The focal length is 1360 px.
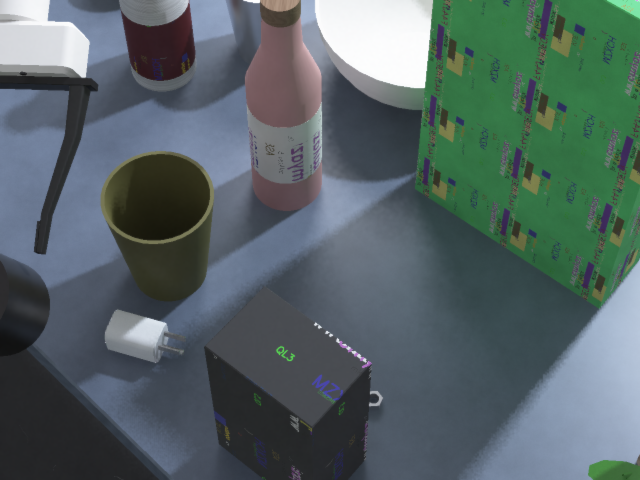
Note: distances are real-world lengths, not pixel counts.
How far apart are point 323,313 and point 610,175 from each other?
265 mm

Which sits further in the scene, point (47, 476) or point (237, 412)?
point (47, 476)

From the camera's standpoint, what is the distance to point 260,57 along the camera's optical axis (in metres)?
1.031

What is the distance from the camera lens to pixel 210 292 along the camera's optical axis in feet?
3.667

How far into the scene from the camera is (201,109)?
48.15 inches

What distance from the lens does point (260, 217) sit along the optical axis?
1.158 m

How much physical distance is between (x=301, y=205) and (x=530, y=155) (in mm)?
222

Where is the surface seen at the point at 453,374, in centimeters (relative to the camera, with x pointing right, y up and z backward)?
(10.6, -10.6, -107.5)

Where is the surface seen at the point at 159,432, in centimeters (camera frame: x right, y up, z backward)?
(-12.4, -14.8, -104.9)

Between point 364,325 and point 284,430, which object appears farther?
point 364,325

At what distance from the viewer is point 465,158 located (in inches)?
42.87

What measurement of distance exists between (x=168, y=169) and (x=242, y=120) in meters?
0.157

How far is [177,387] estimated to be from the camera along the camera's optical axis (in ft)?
3.510

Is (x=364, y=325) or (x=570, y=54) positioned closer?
(x=570, y=54)

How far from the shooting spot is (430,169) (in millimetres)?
1135

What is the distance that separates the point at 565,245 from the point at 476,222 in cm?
9.3

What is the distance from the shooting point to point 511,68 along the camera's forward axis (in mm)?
971
